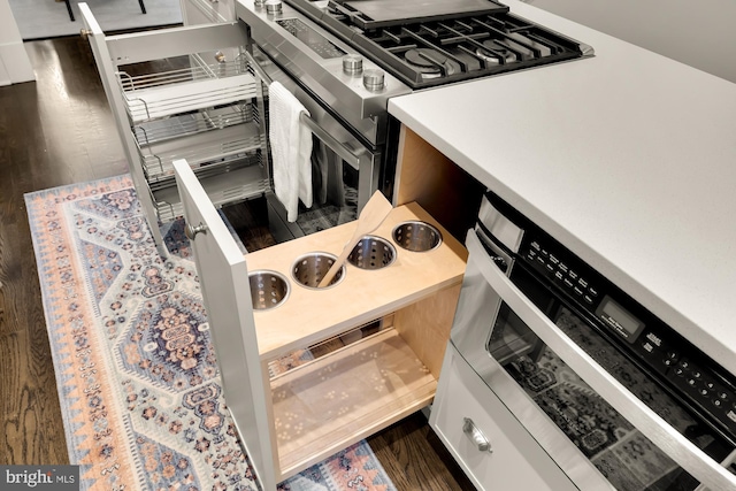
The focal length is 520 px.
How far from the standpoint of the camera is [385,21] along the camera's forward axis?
3.89 feet

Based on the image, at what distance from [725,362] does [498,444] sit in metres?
0.56

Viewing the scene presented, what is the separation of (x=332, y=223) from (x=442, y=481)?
72 cm

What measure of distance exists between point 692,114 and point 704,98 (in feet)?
0.32

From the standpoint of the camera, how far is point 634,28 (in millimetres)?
1373

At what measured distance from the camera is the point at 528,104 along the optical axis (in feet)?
3.22

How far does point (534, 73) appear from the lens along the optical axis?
1100 millimetres

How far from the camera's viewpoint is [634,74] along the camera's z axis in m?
1.13

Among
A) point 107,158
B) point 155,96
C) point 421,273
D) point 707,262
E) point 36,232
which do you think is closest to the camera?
point 707,262

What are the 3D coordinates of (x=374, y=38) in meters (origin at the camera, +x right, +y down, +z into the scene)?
(0.01, -0.47, 1.17)

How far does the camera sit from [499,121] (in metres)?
0.93

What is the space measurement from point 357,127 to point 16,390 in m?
1.20

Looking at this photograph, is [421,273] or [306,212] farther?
[306,212]

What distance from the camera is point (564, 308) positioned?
0.78 metres

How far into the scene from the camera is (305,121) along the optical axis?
1.27 metres

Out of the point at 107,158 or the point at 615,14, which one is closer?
the point at 615,14

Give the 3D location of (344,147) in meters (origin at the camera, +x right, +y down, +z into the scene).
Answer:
(-0.05, -0.22, 1.15)

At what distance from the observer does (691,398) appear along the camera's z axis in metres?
0.63

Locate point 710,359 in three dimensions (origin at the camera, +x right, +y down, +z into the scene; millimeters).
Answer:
(402, 134, 606)

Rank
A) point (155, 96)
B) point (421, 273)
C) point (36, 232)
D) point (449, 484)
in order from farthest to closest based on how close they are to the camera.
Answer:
point (36, 232)
point (155, 96)
point (449, 484)
point (421, 273)

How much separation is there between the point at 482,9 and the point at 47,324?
157cm

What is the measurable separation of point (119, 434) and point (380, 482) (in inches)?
27.1

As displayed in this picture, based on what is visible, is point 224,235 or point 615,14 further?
point 615,14
